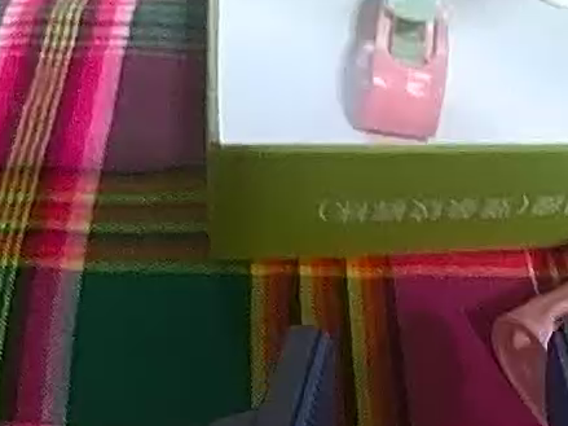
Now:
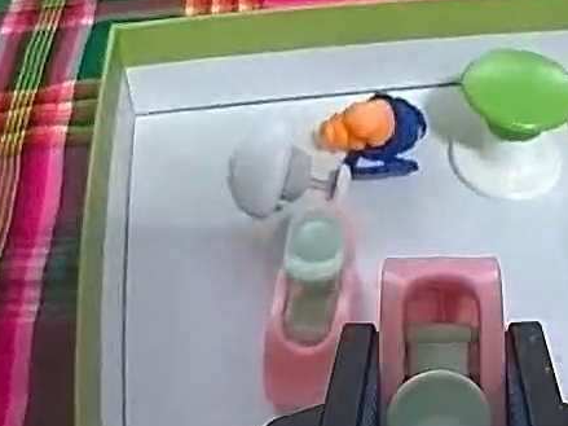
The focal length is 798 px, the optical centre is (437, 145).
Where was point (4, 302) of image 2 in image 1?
[90, 38]
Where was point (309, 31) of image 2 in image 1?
out of view
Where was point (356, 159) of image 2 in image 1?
out of view
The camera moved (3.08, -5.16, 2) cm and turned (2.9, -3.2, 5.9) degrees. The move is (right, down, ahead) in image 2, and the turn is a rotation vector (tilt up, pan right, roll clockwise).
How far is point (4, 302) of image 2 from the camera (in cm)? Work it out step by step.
Same point in image 1: (90, 38)
Lens distortion: too large to triangulate
Depth by eye ≈ 18.9 cm
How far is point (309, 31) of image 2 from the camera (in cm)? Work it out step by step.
Same point in image 1: out of view, so can't triangulate
Depth by eye ≈ 23.7 cm
